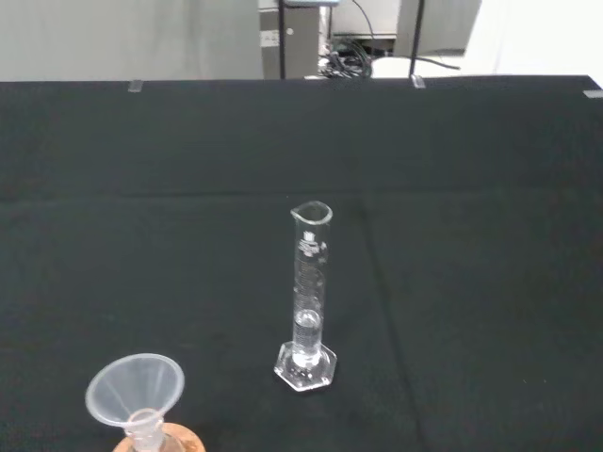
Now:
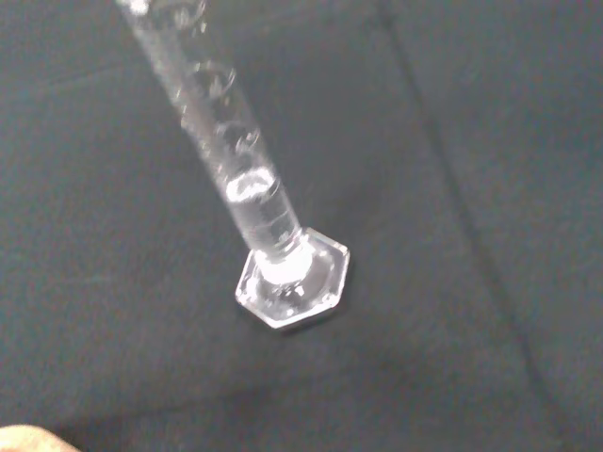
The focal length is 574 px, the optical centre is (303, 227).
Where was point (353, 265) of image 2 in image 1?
[338, 364]
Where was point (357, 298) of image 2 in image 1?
[339, 382]
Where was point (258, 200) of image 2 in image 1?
[313, 327]
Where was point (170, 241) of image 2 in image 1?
[232, 328]
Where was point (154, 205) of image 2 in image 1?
[220, 303]
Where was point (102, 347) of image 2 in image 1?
[196, 384]
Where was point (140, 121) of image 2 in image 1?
[205, 241]
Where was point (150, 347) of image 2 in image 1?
[225, 388]
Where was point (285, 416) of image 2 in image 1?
[302, 436]
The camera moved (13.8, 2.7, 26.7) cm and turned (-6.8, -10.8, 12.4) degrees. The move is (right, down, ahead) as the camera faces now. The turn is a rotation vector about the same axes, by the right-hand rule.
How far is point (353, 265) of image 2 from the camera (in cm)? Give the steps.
Match in image 1: (338, 364)
Lens distortion: small
With the camera's turn undone = (338, 364) rotated by (6.8, 10.8, -12.4) degrees = (469, 275)
Disparity in x = 469 − 353 = 116 px
Pixels from centre = 469 − 303 = 166 px
Depth = (focal length × move right − pixels from centre × move ahead) ÷ disparity = (574 × 13.8 − 166 × 26.7) ÷ 116 = (7921.2 − 4432.2) ÷ 116 = 3489 ÷ 116 = 30.1 cm
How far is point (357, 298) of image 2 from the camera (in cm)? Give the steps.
Match in image 1: (339, 382)
Lens distortion: small
With the camera's turn undone = (339, 382) rotated by (6.8, 10.8, -12.4) degrees = (473, 292)
Disparity in x = 473 − 357 = 116 px
Pixels from centre = 473 − 303 = 170 px
Depth = (focal length × move right − pixels from centre × move ahead) ÷ disparity = (574 × 13.8 − 170 × 26.7) ÷ 116 = (7921.2 − 4539) ÷ 116 = 3382.2 ÷ 116 = 29.2 cm
